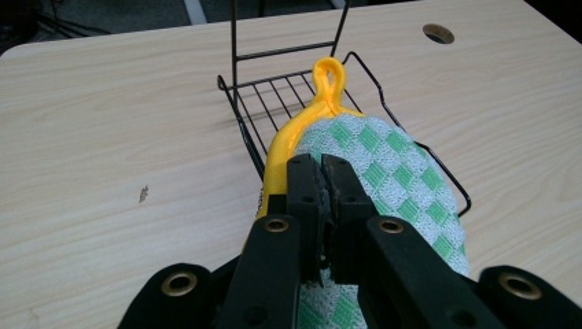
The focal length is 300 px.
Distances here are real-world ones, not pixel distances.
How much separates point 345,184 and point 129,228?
0.210m

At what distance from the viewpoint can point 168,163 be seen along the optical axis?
10.61 inches

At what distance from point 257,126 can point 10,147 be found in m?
0.216

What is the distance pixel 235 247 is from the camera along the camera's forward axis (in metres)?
0.239

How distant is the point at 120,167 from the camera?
0.856 ft

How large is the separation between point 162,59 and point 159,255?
0.733ft

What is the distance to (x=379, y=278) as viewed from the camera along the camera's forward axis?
0.217ft

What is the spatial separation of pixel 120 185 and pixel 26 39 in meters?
1.375

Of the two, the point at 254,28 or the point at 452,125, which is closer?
the point at 452,125

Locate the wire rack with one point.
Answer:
[288, 93]

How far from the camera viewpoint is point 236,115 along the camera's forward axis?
0.982 ft

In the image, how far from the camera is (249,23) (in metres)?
0.392

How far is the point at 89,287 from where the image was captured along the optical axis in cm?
21.0

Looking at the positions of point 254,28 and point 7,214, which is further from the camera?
point 254,28

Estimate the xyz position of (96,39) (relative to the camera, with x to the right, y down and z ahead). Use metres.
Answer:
(-0.223, -0.145, 0.339)

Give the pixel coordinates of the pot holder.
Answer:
(383, 165)

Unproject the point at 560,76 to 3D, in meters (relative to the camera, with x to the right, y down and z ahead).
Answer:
(0.396, -0.130, 0.434)

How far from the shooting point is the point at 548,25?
51.0 cm

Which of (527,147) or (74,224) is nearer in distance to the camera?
(74,224)
